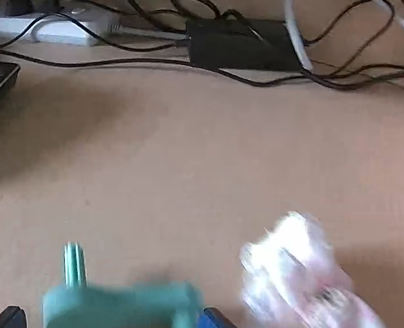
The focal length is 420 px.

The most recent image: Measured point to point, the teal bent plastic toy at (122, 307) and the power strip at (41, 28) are three hundred sixty-one millimetres apart.
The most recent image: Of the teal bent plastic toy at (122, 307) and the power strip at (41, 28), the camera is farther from the power strip.
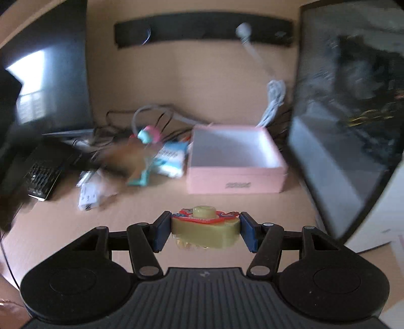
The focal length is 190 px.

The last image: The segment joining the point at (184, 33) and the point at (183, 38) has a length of fifteen millimetres.
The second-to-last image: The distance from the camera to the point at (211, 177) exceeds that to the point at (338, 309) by one hundred twenty-two millimetres.
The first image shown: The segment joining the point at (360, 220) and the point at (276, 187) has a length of fifty-nine millimetres.
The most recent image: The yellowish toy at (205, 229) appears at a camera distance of one hundred seventeen millimetres.
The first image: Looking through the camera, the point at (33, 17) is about four hundred thirty-nine millimetres away.
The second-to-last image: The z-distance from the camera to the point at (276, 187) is two hundred eighty-five millimetres.
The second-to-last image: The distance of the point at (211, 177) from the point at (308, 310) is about one hundred thirty-four millimetres.
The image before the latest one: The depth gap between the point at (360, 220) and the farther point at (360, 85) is one hundred forty-seven millimetres.
